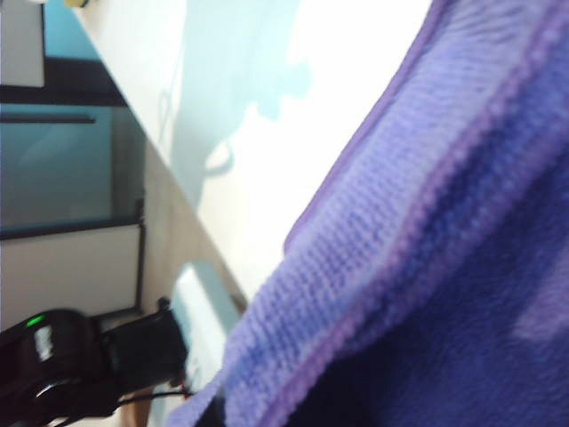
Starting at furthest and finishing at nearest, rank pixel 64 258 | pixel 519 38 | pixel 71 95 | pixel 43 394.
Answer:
pixel 64 258 → pixel 71 95 → pixel 43 394 → pixel 519 38

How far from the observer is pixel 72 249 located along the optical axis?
3.472 meters

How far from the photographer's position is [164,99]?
361 millimetres

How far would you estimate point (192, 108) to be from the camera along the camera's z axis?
310 mm

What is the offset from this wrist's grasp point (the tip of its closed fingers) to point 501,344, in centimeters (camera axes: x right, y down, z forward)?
(6.1, -0.5, 0.4)

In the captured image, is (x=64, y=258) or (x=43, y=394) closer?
(x=43, y=394)

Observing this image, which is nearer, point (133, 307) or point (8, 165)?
point (8, 165)

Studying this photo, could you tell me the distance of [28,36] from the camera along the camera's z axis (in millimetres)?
2441

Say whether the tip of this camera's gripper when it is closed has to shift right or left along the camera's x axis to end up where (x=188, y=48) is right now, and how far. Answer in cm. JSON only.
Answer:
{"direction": "left", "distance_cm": 6.6}

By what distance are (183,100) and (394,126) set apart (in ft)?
0.877

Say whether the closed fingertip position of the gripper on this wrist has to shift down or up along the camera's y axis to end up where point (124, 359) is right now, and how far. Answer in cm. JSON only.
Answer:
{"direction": "down", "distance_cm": 8.9}

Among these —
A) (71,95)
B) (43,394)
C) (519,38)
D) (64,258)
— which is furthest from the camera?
(64,258)

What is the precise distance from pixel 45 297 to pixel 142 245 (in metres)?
0.896

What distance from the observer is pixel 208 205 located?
0.303 meters

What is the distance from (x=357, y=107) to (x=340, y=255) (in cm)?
8.4

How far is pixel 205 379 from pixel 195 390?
2.9 centimetres

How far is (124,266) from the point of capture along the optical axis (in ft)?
12.382

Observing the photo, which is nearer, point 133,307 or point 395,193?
point 395,193

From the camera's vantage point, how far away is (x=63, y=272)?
3509mm

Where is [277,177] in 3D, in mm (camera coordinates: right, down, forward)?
(-6, -19, 217)

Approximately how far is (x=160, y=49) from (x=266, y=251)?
0.228 m

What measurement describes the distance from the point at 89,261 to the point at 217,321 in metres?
3.696

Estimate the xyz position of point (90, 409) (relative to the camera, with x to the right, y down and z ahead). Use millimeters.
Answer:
(-160, 158, 326)

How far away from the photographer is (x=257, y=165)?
23.5 cm

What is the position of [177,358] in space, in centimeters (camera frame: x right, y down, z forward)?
(-10.2, 13.3, 36.8)

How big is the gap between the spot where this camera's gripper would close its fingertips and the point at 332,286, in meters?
0.027

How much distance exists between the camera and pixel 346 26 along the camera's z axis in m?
0.163
